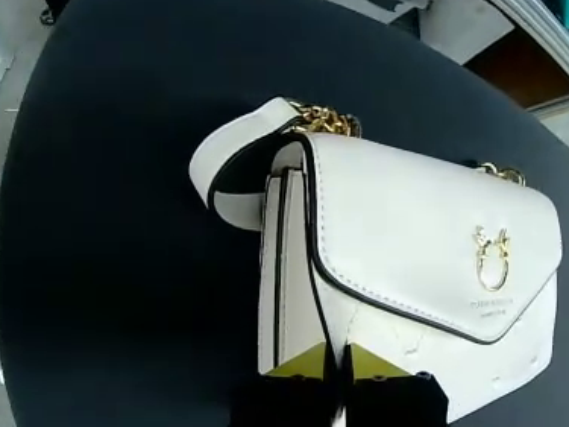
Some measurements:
### Estimate the distance from the camera to the white strap at pixel <216, 149>. (Unit: cm) A rough figure will do. Spell it out.
Fourteen centimetres.

### What's the range from the camera to point <128, 190> in cm? A rough figure will do. Spell it out.
Fourteen centimetres.

### Could you figure out which of point <305, 295> and point <204, 404> is farther away?
Point <204, 404>.

